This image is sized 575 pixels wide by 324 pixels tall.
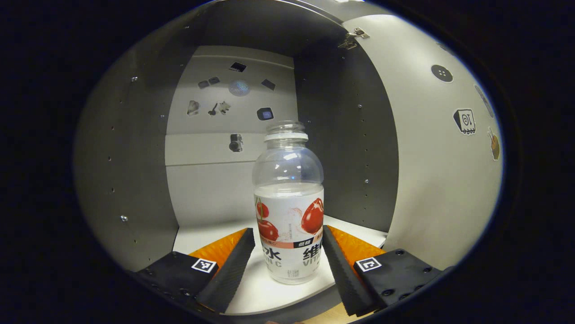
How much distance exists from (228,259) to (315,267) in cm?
9.5

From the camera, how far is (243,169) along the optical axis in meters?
0.33

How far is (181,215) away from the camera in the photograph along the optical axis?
251 millimetres

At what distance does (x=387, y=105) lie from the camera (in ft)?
0.59

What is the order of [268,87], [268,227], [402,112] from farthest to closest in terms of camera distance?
[268,87] > [402,112] > [268,227]

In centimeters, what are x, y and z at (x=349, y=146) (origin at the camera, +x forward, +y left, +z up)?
(27.2, -12.8, 4.2)

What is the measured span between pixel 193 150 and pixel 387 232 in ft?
1.46

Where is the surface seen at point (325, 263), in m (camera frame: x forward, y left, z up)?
(0.154, -0.055, -0.160)

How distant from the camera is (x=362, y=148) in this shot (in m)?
0.24

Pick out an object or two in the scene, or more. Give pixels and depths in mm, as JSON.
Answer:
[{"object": "bottle", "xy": [289, 211], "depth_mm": 101}]

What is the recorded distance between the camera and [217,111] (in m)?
0.30

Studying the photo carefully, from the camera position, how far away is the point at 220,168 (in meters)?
0.30

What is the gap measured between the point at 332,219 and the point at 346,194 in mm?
86

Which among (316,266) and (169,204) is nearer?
(316,266)

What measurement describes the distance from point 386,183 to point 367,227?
11.4cm

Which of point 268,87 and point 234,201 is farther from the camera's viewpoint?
point 268,87

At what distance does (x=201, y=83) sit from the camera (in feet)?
0.89

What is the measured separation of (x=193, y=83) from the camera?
26.0 centimetres
